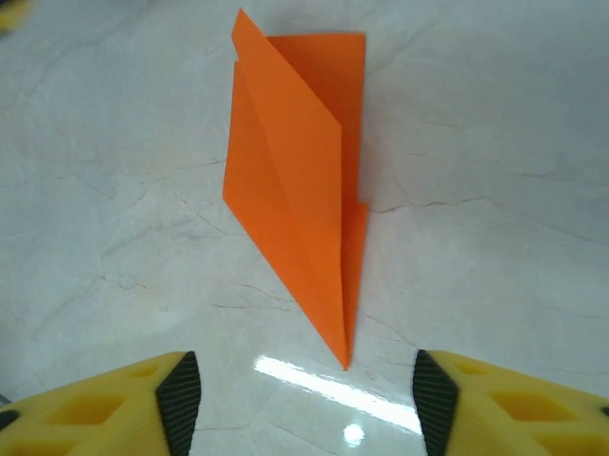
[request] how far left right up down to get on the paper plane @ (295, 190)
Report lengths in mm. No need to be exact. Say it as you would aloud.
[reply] Left: five millimetres; up: two millimetres
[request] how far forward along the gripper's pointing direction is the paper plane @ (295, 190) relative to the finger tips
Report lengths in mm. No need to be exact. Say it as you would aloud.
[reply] One hundred twenty-three millimetres
